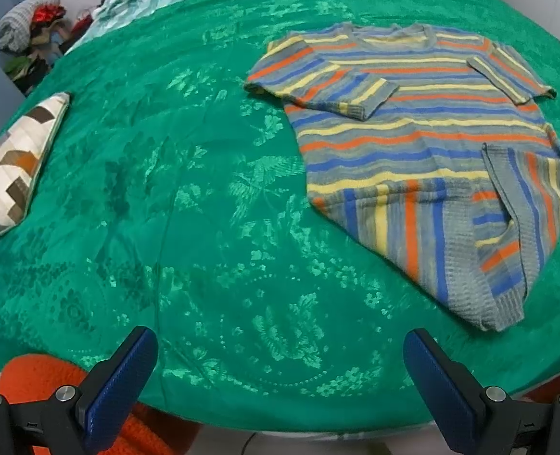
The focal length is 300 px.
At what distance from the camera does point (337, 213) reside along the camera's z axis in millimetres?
247

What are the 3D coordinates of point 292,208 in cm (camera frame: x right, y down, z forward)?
(1.1, -1.8, 26.6)

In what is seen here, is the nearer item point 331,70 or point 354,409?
point 354,409

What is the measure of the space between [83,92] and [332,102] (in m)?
0.592

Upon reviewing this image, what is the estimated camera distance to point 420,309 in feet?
0.662

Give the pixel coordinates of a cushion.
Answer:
(8, 167)

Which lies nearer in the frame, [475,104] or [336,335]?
[336,335]

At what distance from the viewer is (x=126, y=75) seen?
0.504 metres

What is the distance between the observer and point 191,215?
0.284 m

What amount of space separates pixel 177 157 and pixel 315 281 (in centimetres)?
21.9

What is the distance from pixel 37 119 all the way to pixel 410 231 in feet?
2.248

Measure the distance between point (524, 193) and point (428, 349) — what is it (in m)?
0.244

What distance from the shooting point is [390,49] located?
37.8 centimetres

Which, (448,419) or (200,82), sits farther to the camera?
(200,82)

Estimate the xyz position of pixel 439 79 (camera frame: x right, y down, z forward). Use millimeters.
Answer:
(216, -204, 326)

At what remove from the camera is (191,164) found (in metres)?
0.318

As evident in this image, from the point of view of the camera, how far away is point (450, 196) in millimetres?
233

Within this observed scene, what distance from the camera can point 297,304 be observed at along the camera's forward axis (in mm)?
222
